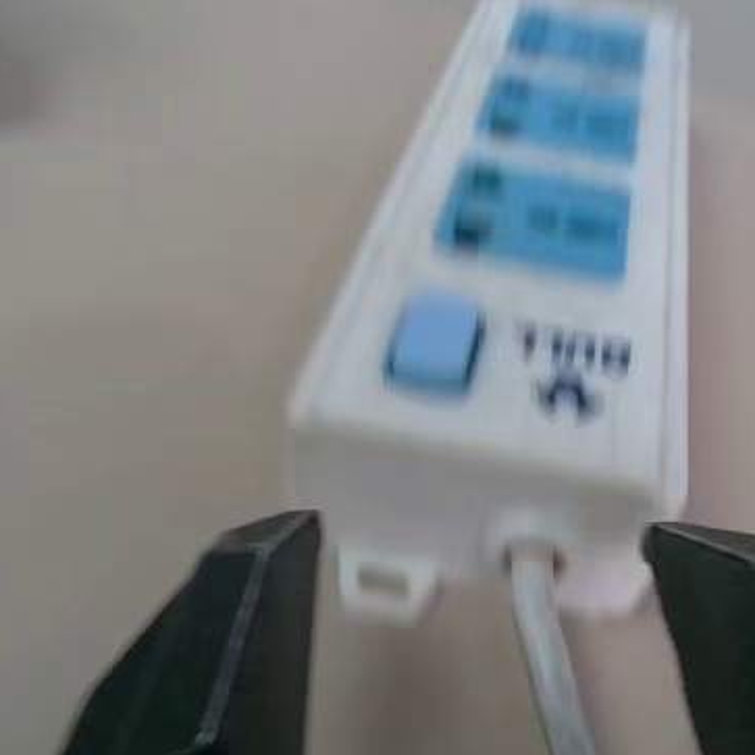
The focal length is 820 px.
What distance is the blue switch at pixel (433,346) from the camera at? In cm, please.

12.8cm.

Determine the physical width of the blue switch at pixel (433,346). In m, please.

0.013m.

